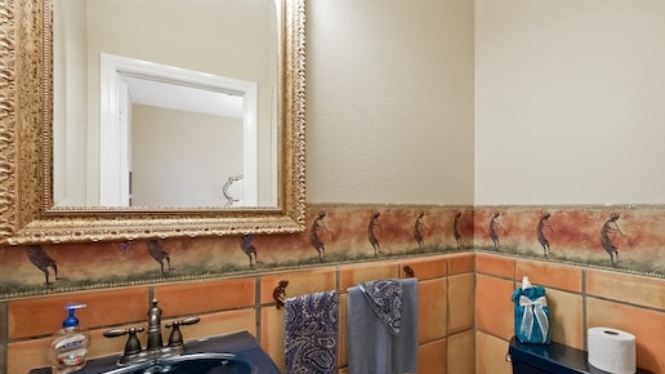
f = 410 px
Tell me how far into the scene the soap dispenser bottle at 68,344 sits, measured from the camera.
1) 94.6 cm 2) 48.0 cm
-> 1
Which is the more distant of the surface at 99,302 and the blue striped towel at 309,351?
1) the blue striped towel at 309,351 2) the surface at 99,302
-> 1
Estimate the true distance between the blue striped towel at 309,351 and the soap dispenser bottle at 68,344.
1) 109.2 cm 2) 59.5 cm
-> 2
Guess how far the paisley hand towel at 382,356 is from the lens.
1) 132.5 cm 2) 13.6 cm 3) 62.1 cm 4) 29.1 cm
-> 1
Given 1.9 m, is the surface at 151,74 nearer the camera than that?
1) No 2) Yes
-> 2
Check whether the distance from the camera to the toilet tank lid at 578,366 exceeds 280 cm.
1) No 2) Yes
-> 1
